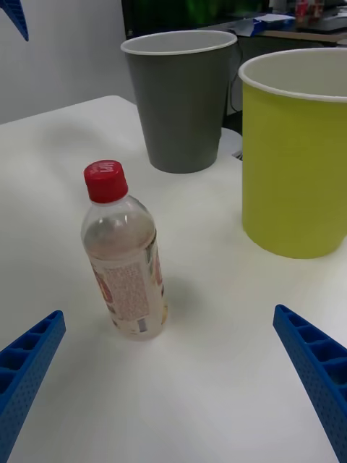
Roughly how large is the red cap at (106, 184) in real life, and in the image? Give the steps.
True span ≈ 3.4 cm
Opposite edges: (100, 161), (111, 202)
Span in pixels = sqrt((111 - 100)^2 + (202 - 161)^2) = 42 px
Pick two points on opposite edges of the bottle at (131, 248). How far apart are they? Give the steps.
True span ≈ 6.1 cm
Opposite edges: (87, 254), (156, 245)
Span in pixels = sqrt((156 - 87)^2 + (254 - 245)^2) = 70 px
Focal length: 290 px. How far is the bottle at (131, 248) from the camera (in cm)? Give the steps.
Depth = focal length * true span / span in pixels = 290 * 6.1 / 70 = 25.3 cm
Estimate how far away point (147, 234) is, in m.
0.247
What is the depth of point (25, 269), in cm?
42.7
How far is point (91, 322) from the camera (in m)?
0.357
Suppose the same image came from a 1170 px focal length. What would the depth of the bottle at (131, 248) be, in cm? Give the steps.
Depth = focal length * true span / span in pixels = 1170 * 6.1 / 70 = 102.0 cm
